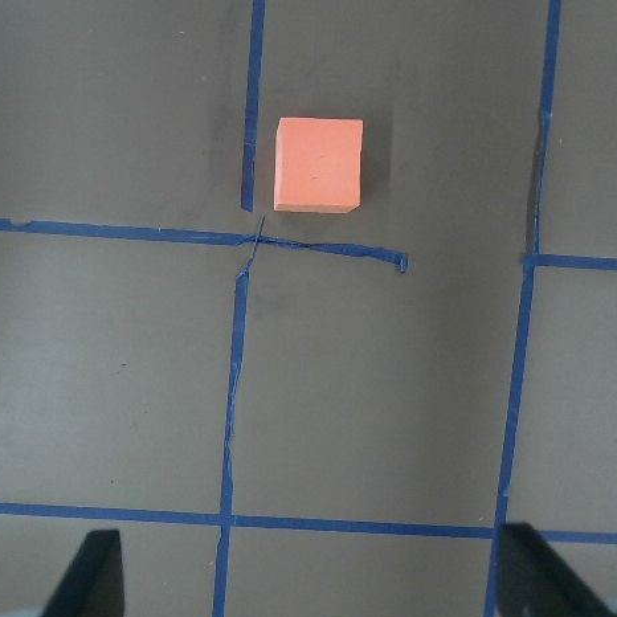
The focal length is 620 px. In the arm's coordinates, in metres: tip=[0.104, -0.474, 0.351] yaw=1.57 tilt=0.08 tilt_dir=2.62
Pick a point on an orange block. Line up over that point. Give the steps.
Orange block: pixel (317, 151)
Where the gripper would land: (262, 373)
Offset right in the picture ≈ 0.041 m
Offset up in the picture ≈ 0.166 m
Picture right, in the arm's axes = (cos(yaw), sin(yaw)) = (cos(1.57), sin(1.57)) = (0.001, 1.000)
Picture up, in the arm's axes = (-sin(yaw), cos(yaw)) = (-1.000, 0.001)
Move = offset right × picture right + offset up × picture up = 0.041 × (0.001, 1.000) + 0.166 × (-1.000, 0.001) = (-0.166, 0.041) m
Target = tip + move = (0.104, -0.474) + (-0.166, 0.041) = (-0.062, -0.433) m
Length of the move = √((-0.166)² + 0.041²) = 0.171 m
Lined up before the move (within 0.02 m)? 0.171 ≥ 0.02, so no
